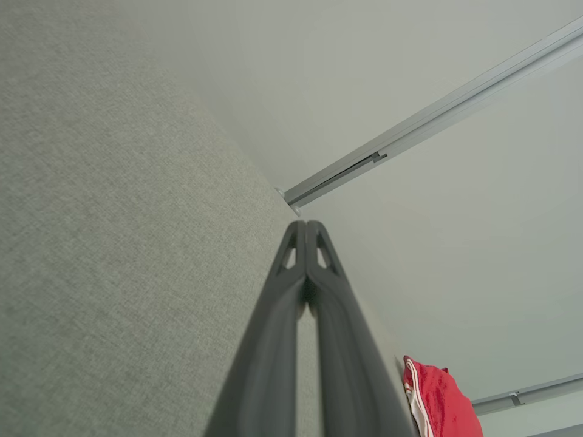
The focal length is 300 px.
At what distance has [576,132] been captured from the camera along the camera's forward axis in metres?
0.600

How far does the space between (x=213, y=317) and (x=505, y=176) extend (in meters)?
0.750

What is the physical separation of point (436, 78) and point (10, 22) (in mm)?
654

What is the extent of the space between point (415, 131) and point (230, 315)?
0.600 metres

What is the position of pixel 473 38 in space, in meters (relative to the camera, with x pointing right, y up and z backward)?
(0.360, 0.358, -0.544)

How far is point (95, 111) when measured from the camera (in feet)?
0.762

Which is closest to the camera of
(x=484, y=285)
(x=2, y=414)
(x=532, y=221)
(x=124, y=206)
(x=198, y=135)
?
(x=2, y=414)

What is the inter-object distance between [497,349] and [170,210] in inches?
44.80

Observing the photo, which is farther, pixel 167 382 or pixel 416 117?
pixel 416 117

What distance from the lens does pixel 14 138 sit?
0.175 meters

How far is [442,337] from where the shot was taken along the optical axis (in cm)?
96.0

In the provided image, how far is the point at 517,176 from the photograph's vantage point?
67.0 centimetres

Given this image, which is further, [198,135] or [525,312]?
[525,312]

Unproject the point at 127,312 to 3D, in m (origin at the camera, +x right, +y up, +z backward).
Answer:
(-0.096, -0.055, -0.180)

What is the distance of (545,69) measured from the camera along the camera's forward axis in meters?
0.550

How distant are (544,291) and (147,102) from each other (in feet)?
3.526

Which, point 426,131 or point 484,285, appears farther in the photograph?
point 484,285

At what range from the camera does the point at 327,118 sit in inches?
26.51

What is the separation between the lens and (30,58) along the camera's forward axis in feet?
0.681

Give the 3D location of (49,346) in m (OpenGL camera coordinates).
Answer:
(-0.114, -0.061, -0.145)

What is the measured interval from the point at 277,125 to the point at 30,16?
0.511m

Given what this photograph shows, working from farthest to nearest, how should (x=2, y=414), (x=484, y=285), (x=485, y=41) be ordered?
(x=484, y=285), (x=485, y=41), (x=2, y=414)

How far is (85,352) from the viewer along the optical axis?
15.6 centimetres
